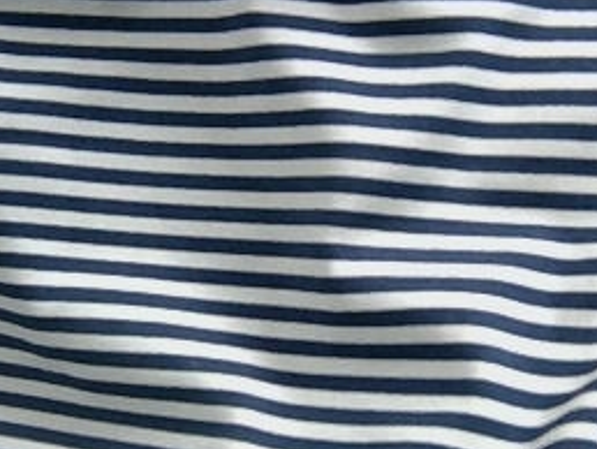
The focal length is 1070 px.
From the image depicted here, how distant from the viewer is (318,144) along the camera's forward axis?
0.229 m

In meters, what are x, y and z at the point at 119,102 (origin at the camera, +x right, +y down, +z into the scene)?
(-0.040, -0.027, 0.243)

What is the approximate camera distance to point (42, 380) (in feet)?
0.774

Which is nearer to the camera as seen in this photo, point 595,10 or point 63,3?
point 595,10

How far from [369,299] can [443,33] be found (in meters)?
0.058

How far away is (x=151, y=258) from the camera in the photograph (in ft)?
0.779

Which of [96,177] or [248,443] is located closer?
[248,443]

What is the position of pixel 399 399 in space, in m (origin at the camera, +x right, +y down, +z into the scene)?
(0.021, 0.036, 0.221)

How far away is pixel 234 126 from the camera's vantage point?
236 mm

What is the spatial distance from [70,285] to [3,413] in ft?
0.108

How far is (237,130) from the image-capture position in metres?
0.236

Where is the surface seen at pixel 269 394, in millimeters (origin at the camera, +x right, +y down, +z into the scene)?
(-6, 36, 225)

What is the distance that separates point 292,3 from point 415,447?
0.097 metres

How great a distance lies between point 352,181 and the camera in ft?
0.750

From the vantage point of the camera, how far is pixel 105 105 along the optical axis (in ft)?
0.797

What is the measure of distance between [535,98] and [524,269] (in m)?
0.036

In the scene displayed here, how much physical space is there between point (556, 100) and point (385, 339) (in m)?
0.062

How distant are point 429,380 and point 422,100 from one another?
59 mm

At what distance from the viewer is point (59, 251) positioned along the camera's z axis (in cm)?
23.7

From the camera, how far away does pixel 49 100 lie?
0.798ft
